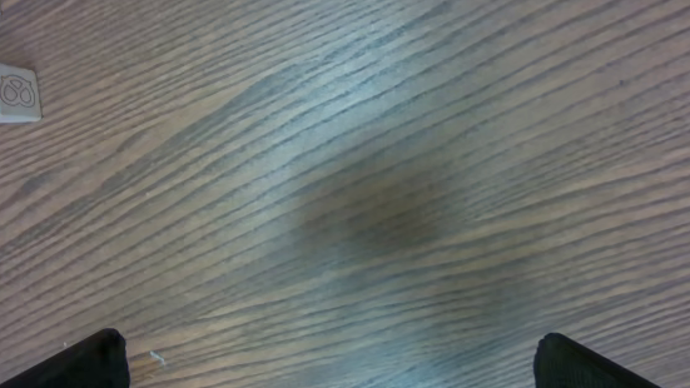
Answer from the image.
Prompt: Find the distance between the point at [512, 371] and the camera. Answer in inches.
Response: About 9.5 in from the camera.

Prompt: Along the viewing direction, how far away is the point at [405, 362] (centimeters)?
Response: Looks like 24.7 cm.

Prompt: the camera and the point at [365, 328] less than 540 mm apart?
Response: Yes

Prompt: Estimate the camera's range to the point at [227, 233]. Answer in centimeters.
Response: The camera is 24.5 cm from the point at [227, 233].

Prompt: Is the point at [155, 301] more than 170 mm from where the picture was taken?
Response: Yes

